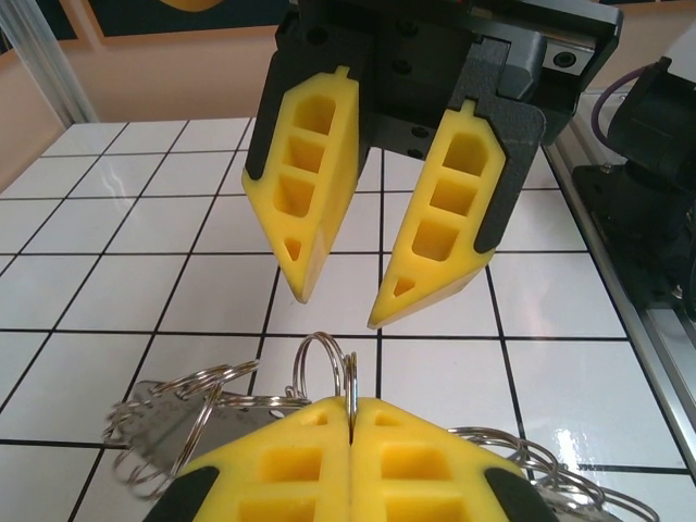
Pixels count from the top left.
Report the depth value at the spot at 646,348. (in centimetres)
33.4 centimetres.

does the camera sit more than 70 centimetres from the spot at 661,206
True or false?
False.

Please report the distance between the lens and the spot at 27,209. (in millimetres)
531 millimetres.

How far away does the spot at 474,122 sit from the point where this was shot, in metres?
0.113 metres.

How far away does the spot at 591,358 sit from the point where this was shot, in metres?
0.333 metres.

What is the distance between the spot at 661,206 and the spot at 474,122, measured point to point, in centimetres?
35.6 centimetres.

